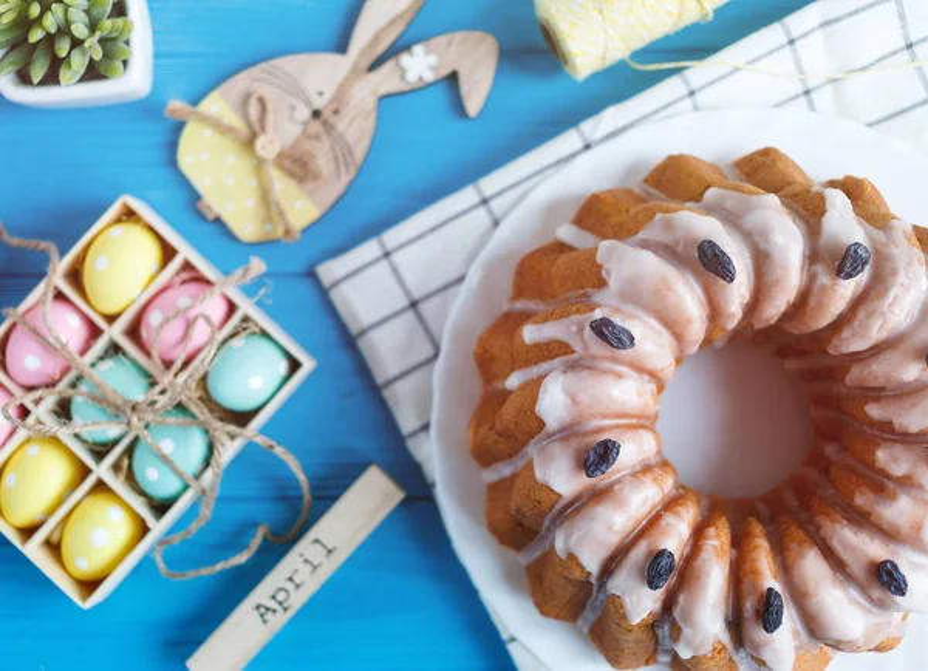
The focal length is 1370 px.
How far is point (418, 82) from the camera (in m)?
0.614
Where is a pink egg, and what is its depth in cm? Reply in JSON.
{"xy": [181, 323], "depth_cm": 55.9}
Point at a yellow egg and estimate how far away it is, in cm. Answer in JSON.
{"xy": [121, 266], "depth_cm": 55.7}
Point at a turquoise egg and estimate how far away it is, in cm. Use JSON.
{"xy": [177, 450], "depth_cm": 56.4}
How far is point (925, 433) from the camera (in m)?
0.512
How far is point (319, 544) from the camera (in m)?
0.591
